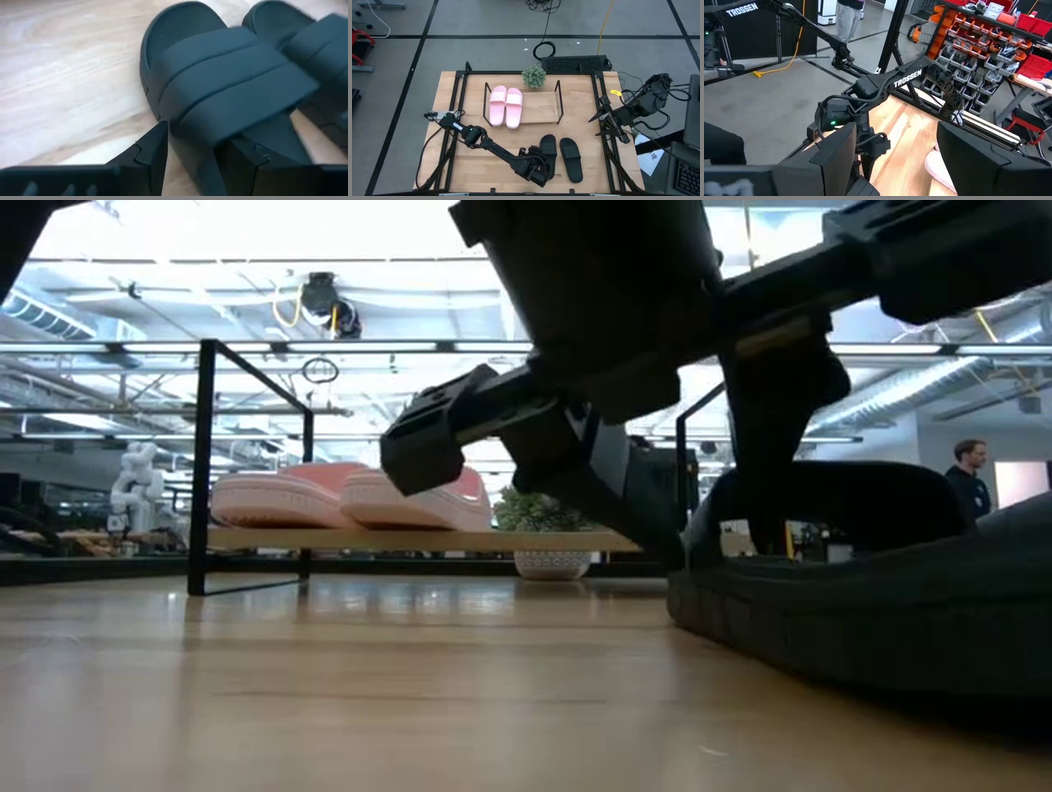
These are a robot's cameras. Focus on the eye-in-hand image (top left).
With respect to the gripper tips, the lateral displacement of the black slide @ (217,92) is 13 millimeters to the right.
